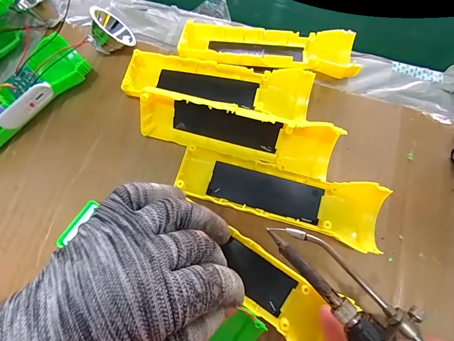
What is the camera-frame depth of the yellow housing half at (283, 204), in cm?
24.3
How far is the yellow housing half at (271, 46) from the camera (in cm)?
27.9
